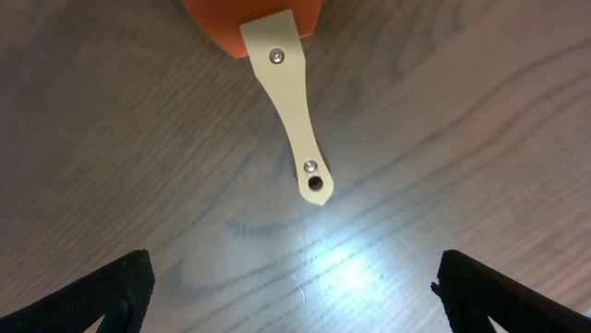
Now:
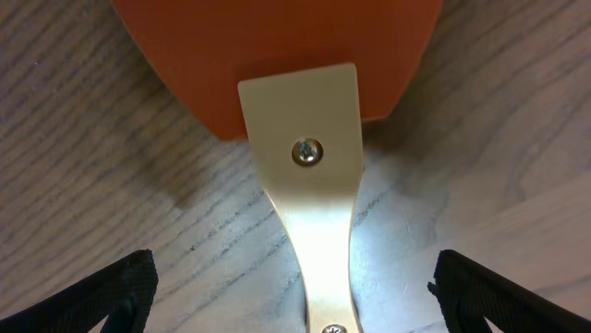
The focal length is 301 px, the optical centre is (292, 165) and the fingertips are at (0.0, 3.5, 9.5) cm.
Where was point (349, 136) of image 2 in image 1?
[296, 46]
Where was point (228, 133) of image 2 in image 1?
[235, 53]
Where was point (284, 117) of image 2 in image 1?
[260, 39]
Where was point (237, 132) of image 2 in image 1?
[242, 51]
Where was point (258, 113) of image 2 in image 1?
[247, 39]
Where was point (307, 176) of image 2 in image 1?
[279, 68]
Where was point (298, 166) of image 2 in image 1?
[273, 64]
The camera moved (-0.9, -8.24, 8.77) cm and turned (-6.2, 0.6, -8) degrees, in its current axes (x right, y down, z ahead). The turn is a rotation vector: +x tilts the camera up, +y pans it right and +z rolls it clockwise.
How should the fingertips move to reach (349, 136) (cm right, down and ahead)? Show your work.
In image 1: (296, 46)
Lens distortion: small
With the camera's turn undone = (296, 46) rotated by (6.2, -0.6, 8) degrees = (313, 8)
Shift in y = 8 - 136 = -128 px
Pixels from centre = 8 - 165 = -157 px
Depth = (focal length · move down - pixels from centre · move ahead) / shift = (301 · (-8.24) - (-157) · 8.77) / (-128) = (-2480.24 - (-1376.89)) / (-128) = -1103.35 / (-128) = 8.6 cm
Right of the camera = (x - centre x) · depth / focal length = (349 - 292) · 8.6 / 301 = 1.6 cm
Down from the camera = (y - centre y) · depth / focal length = (136 - 165) · 8.6 / 301 = -0.8 cm
Offset = (right, down, depth) - fingertips = (1.6, -0.8, 8.6) - (0.0, 3.5, 9.5) = (1.6, -4.3, -0.9) cm
Would closing now pinch that exact spot? no
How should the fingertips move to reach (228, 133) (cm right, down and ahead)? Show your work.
In image 1: (235, 53)
Lens distortion: small
With the camera's turn undone = (235, 53) rotated by (6.2, -0.6, 8) degrees = (248, 6)
Shift in y = 6 - 133 = -127 px
Pixels from centre = 6 - 165 = -159 px
Depth = (focal length · move down - pixels from centre · move ahead) / shift = (301 · (-8.24) - (-159) · 8.77) / (-127) = (-2480.24 - (-1394.43)) / (-127) = -1085.81 / (-127) = 8.5 cm
Right of the camera = (x - centre x) · depth / focal length = (228 - 292) · 8.5 / 301 = -1.8 cm
Down from the camera = (y - centre y) · depth / focal length = (133 - 165) · 8.5 / 301 = -0.9 cm
Offset = (right, down, depth) - fingertips = (-1.8, -0.9, 8.5) - (0.0, 3.5, 9.5) = (-1.8, -4.4, -1.0) cm
Would closing now pinch that exact spot? no
